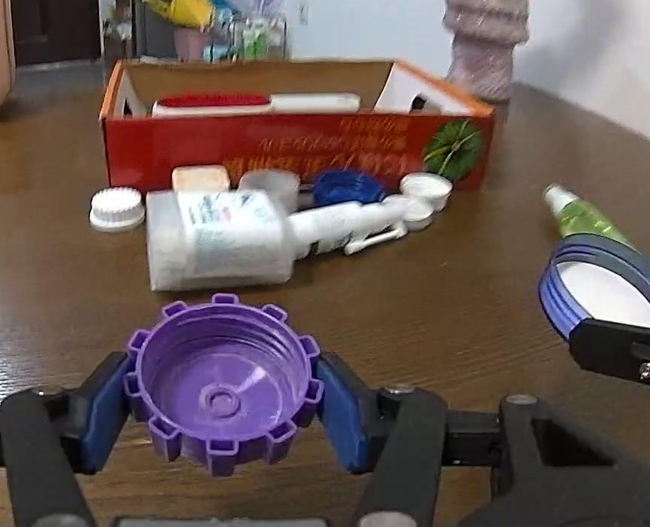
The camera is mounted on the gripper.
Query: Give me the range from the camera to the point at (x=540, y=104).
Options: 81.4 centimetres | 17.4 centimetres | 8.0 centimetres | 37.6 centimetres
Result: 81.4 centimetres
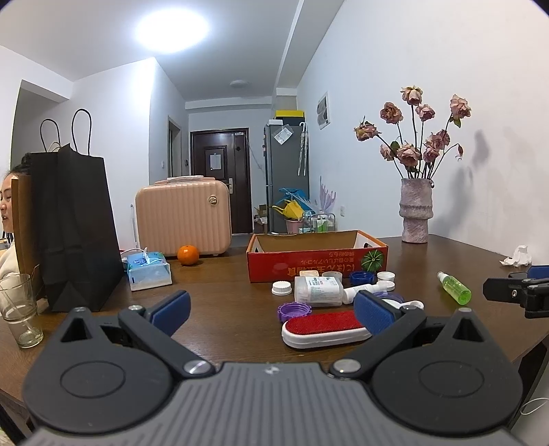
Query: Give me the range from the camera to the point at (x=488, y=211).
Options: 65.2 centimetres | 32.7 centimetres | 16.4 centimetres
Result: 65.2 centimetres
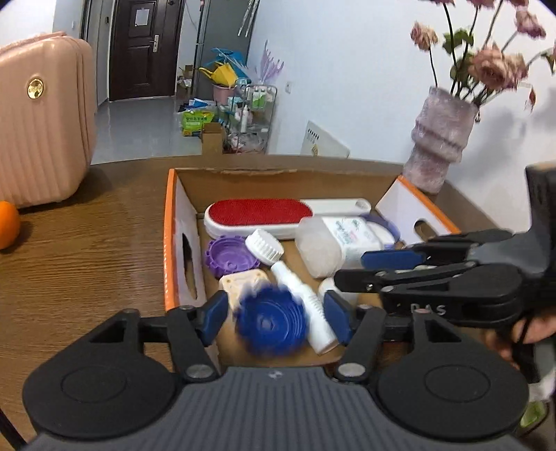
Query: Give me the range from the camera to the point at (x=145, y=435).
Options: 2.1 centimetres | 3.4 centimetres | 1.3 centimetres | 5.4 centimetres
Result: 3.4 centimetres
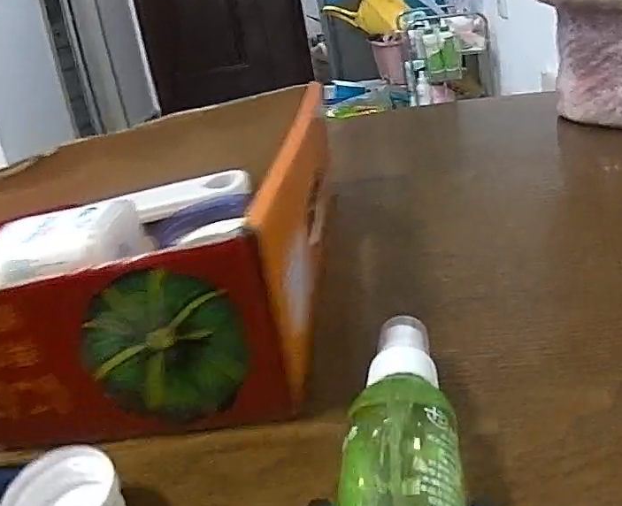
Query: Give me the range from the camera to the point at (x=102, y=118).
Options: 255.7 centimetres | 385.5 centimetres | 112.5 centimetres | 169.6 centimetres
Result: 385.5 centimetres
